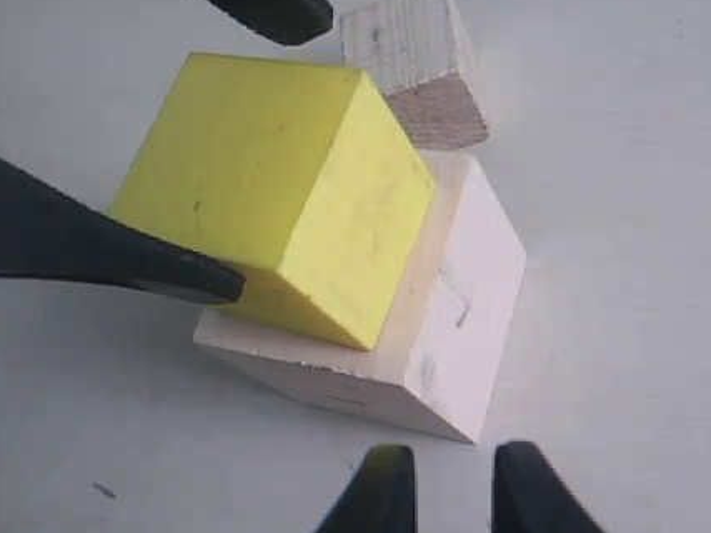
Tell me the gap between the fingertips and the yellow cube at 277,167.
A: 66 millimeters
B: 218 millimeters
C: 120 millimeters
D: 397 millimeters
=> C
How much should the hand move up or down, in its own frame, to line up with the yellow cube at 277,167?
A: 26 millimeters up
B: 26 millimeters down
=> A
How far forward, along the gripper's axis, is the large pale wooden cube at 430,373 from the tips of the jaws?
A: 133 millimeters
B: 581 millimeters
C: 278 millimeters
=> A
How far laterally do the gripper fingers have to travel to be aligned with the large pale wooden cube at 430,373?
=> 4 millimeters left
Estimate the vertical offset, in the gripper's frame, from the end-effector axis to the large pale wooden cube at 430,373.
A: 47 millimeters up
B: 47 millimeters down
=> B
